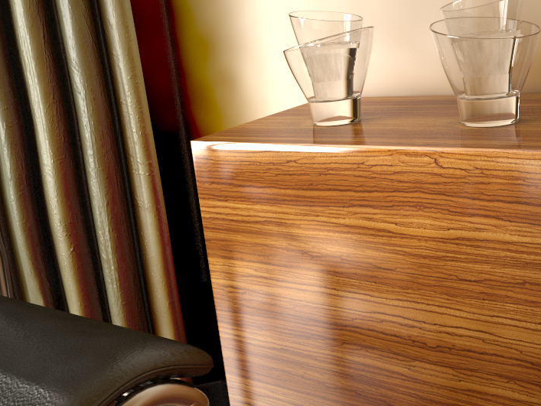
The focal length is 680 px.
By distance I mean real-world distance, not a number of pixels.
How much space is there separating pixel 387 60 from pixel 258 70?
1.12 feet

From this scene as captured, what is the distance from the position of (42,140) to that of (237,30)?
50cm

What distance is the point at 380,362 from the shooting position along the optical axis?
1033mm

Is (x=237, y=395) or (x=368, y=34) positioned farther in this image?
(x=237, y=395)

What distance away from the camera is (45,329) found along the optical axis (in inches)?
29.0

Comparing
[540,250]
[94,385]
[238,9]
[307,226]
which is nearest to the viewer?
[94,385]

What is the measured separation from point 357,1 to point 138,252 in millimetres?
785

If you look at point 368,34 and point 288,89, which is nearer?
point 368,34

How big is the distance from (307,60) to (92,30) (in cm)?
63

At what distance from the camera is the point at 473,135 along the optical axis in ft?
2.98

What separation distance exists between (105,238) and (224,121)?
15.6 inches

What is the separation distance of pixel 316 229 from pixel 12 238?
2.86 feet

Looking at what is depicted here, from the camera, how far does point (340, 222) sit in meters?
1.00

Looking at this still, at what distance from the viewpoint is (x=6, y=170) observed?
4.96 ft

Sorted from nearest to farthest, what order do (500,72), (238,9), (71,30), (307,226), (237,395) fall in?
1. (500,72)
2. (307,226)
3. (237,395)
4. (71,30)
5. (238,9)

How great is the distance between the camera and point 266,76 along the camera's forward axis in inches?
61.1

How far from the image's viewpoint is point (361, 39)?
3.45ft

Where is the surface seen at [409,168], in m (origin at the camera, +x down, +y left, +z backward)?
(-0.05, -0.19, -0.90)

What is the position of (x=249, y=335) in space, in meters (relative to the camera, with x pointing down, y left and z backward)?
(0.23, 0.03, -1.19)

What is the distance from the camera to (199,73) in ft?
5.50

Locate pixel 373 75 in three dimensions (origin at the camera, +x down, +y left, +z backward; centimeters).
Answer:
(-27, -21, -139)

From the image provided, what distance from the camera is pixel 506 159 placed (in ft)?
2.68

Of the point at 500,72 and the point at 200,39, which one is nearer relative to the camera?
the point at 500,72
